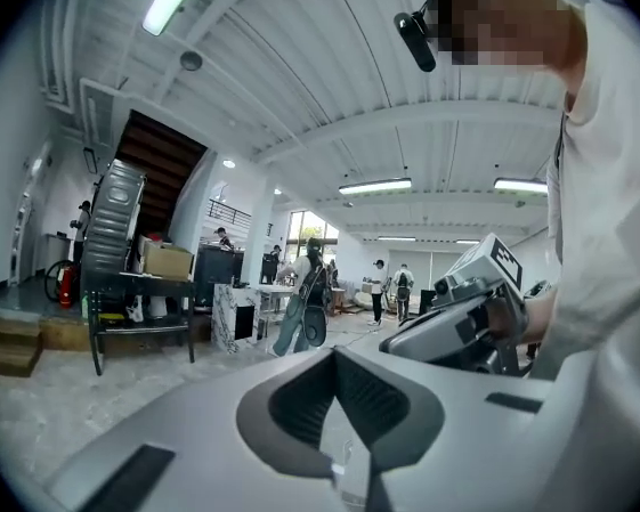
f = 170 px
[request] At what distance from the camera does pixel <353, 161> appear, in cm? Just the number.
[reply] 250.0
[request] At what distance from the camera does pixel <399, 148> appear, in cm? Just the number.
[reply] 200.4
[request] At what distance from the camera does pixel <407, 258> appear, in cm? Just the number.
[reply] 462.4
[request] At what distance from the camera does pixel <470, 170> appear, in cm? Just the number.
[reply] 193.2
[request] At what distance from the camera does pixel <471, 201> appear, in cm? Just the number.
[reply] 240.7
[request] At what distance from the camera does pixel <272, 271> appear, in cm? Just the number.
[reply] 375.1
